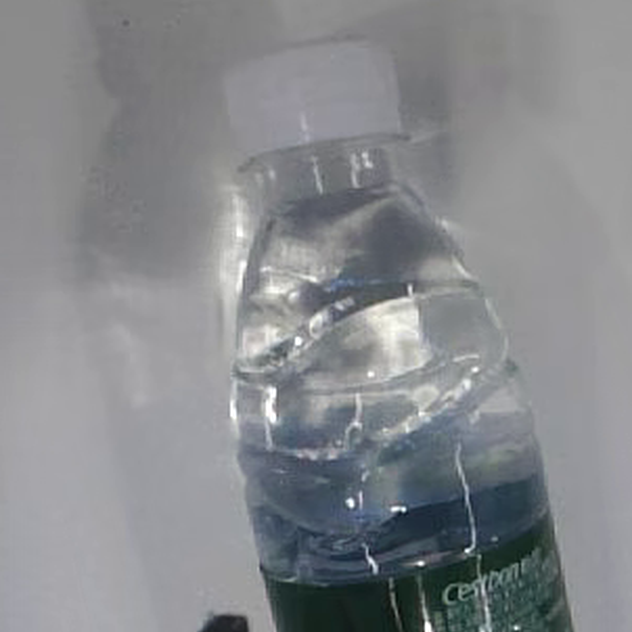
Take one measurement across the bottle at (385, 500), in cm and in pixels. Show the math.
Actual size ≈ 5.8 cm
Opposite edges: (253, 529), (544, 466)
Size in pixels = √((544 - 253)² + (529 - 466)²) = 298 px
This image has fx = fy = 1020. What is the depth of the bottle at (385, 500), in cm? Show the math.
Distance from the camera = focal length · actual size / size in pixels = 1020 · 5.8 / 298 = 19.9 cm
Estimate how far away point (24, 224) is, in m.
0.214
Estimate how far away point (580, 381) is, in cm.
24.6
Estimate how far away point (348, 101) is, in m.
0.190
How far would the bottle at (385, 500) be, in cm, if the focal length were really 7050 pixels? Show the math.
Distance from the camera = focal length · actual size / size in pixels = 7050 · 5.8 / 298 = 137.2 cm
